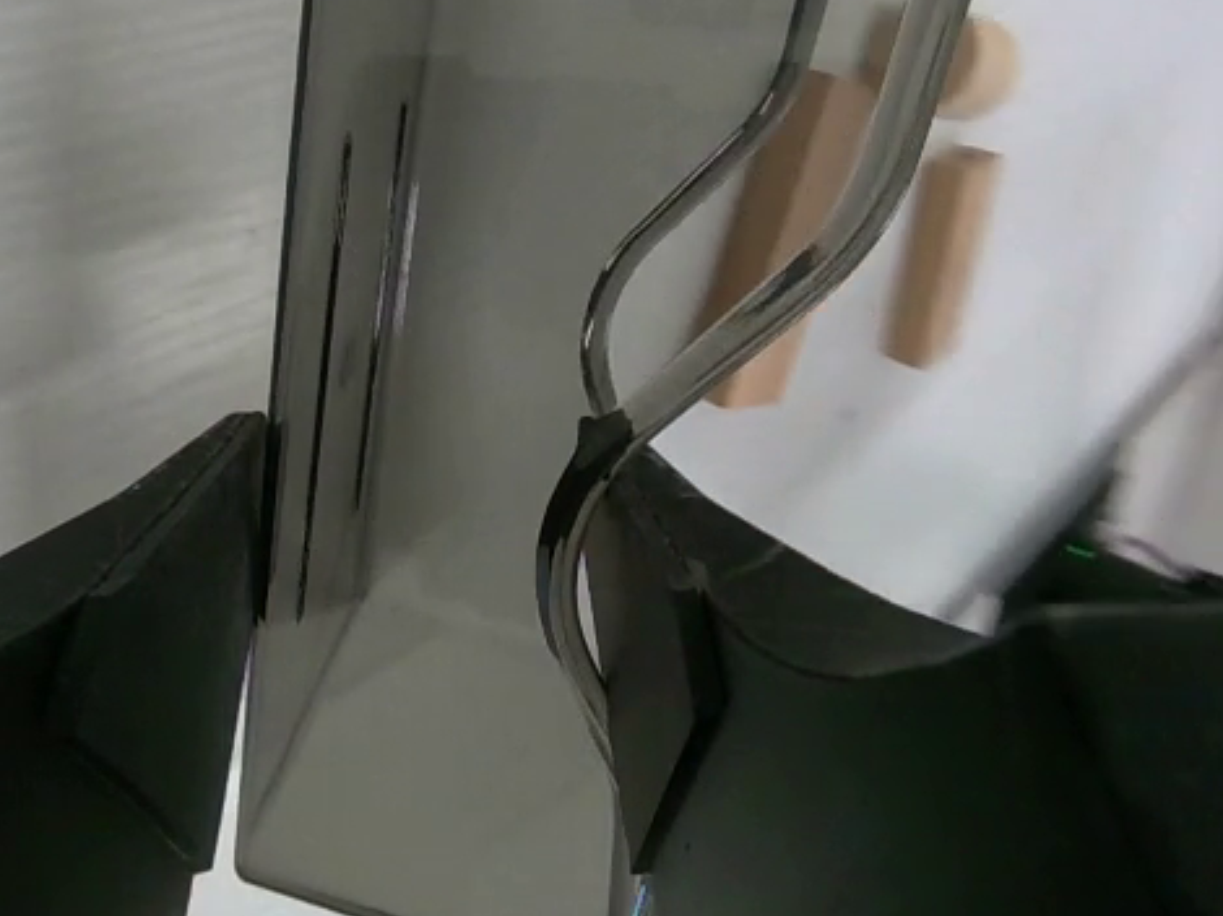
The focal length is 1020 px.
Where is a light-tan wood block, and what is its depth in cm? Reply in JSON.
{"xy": [958, 180], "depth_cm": 32.8}
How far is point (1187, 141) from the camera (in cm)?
53.5
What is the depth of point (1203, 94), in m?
0.523
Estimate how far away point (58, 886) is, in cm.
7.4
